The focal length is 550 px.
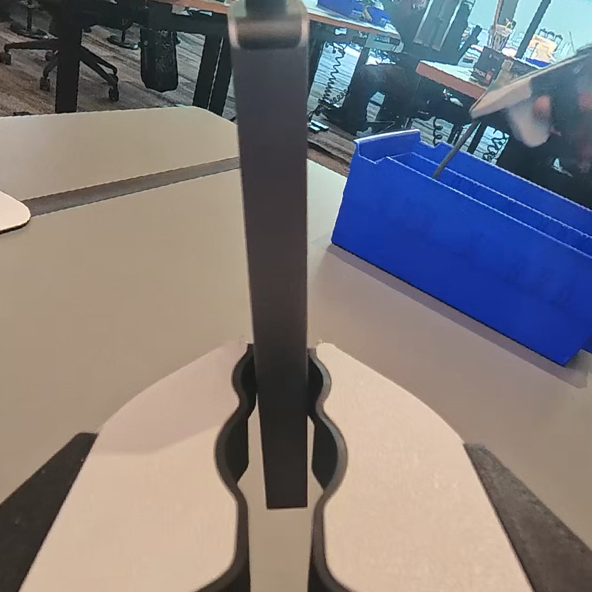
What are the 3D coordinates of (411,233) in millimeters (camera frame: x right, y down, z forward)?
(110, -53, 546)

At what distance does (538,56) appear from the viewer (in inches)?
183.59

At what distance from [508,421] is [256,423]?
0.21 m

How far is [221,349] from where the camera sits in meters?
0.12

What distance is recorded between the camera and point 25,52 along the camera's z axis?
3743 mm

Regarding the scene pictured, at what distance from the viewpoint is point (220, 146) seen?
0.77 m

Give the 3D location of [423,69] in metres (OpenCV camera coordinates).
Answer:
(0.382, -0.656, 1.803)

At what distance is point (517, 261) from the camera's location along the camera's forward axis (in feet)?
1.66

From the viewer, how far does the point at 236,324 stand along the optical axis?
40.1 cm

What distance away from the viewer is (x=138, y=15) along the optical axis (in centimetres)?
239.8

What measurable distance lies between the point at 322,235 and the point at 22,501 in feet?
1.78

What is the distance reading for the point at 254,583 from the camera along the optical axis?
8.76 inches

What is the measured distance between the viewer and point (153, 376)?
0.32m

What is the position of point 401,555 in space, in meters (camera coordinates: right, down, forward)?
(0.014, 0.035, 0.069)
